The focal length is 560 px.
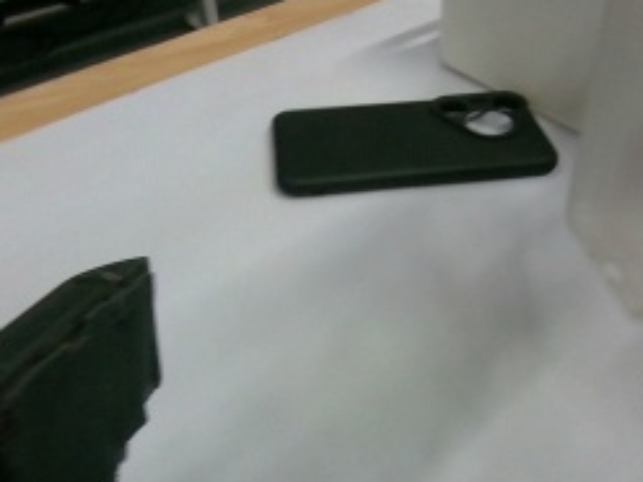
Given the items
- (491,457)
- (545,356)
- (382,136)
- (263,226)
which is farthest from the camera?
(382,136)

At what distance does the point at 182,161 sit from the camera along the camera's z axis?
343 millimetres

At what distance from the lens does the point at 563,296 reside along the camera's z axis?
0.257 m

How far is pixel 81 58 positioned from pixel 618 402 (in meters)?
1.862

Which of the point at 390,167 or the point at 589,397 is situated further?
the point at 390,167

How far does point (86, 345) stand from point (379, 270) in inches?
8.26

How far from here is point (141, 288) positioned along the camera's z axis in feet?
0.283

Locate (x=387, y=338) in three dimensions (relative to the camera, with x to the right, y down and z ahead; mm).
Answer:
(29, 43, 245)

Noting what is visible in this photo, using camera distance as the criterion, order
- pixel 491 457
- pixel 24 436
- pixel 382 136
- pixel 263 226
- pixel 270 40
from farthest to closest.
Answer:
1. pixel 270 40
2. pixel 382 136
3. pixel 263 226
4. pixel 491 457
5. pixel 24 436

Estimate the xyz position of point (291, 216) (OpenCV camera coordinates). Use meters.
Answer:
(-0.015, -0.013, 0.306)

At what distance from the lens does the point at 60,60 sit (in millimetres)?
1758

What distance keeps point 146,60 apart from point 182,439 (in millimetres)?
358

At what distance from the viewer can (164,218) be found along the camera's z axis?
30.7 cm

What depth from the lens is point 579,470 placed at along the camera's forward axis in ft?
0.650

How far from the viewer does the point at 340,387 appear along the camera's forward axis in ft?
0.751

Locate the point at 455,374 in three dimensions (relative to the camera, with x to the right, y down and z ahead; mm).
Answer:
(56, 56, 230)

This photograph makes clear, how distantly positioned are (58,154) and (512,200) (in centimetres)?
27.0

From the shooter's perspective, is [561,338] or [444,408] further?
[561,338]

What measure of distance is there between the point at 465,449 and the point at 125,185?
0.233 metres

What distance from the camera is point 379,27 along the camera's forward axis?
0.466m

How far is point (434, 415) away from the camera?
8.55 inches

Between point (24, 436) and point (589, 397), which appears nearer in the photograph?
point (24, 436)

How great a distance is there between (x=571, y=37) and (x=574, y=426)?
0.220 meters
